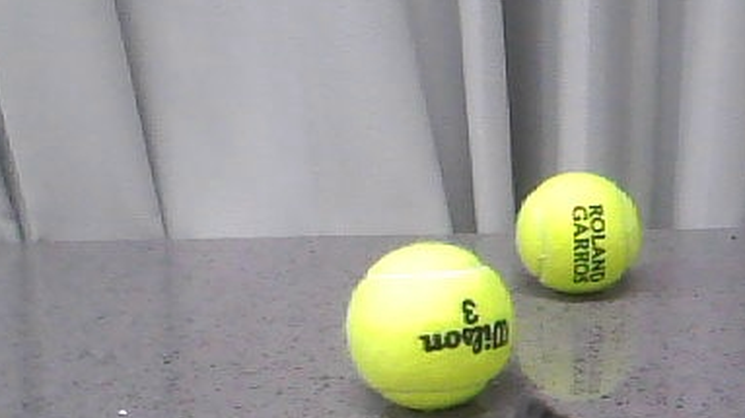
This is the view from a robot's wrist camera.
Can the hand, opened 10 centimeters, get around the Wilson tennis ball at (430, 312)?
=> yes
